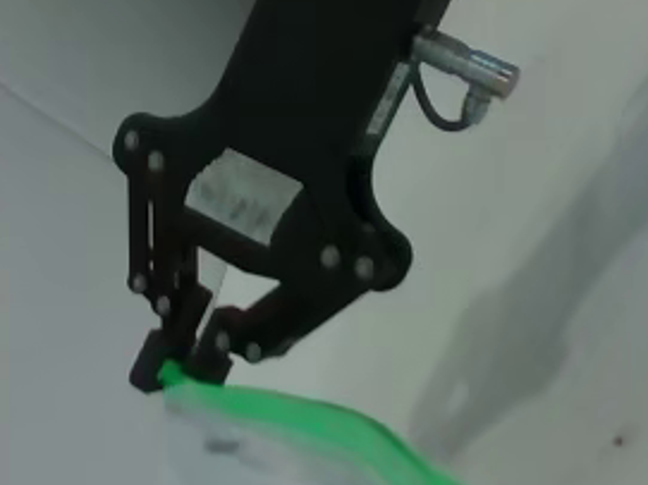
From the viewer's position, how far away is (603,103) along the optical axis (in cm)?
51.6

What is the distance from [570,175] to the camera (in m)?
0.502

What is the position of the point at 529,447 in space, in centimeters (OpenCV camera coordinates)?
(5.6, 5.7, 41.5)

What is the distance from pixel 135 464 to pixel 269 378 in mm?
93

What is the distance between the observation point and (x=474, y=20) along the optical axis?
712 millimetres

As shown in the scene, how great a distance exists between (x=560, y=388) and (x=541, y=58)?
0.696 feet

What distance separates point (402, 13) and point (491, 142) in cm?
23.6

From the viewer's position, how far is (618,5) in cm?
55.9

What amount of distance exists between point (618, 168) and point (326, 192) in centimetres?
13.3

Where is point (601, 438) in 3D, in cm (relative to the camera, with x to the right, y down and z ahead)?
(7.0, 5.0, 38.6)

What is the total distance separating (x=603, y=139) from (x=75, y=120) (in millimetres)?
410

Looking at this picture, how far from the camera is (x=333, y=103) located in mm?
370

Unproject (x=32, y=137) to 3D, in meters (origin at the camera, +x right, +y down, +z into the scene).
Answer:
(-0.162, -0.059, 0.798)

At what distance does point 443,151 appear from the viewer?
634mm

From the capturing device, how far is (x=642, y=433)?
1.223 feet

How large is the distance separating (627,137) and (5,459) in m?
0.324

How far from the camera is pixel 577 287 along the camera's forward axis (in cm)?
44.9

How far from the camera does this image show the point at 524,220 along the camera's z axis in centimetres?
51.5
